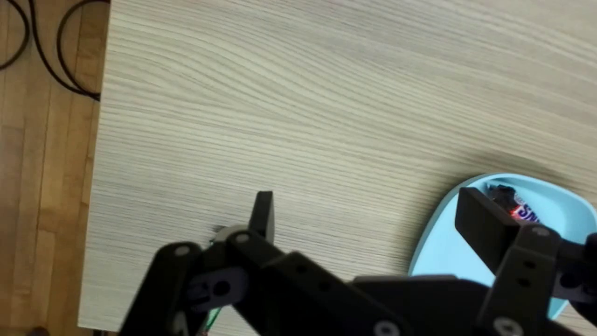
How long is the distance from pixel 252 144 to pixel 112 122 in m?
0.123

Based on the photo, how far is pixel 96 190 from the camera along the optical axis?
31.9 cm

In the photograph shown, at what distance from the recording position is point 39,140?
976mm

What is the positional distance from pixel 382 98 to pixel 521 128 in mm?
149

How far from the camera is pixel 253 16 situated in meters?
0.288

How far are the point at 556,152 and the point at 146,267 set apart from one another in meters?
0.438

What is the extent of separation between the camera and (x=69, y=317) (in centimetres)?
115.9

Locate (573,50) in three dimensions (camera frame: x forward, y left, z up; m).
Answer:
(0.324, -0.258, 0.112)

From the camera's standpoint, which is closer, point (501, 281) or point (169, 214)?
point (501, 281)

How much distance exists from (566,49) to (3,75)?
47.53 inches

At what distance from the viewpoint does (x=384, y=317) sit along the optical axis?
0.074 metres

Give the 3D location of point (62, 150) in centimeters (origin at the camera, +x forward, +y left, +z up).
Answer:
(99.0, 68.8, 5.2)

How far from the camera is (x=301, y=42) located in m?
0.298

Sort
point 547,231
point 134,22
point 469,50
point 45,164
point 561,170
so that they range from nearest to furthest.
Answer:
point 547,231 < point 134,22 < point 469,50 < point 561,170 < point 45,164

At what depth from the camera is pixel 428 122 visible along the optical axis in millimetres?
332

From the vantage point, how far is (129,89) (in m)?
0.296

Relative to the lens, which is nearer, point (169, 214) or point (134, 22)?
point (134, 22)
